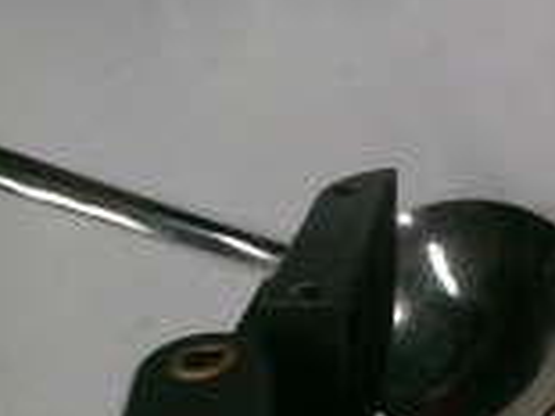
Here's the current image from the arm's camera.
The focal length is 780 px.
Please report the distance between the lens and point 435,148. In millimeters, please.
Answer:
138 mm
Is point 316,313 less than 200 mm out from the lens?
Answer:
yes
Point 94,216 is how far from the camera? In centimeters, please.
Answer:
16.4 cm
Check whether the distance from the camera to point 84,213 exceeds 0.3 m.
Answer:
no
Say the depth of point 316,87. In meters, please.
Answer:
0.153 m
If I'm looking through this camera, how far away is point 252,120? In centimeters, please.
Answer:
15.7 cm
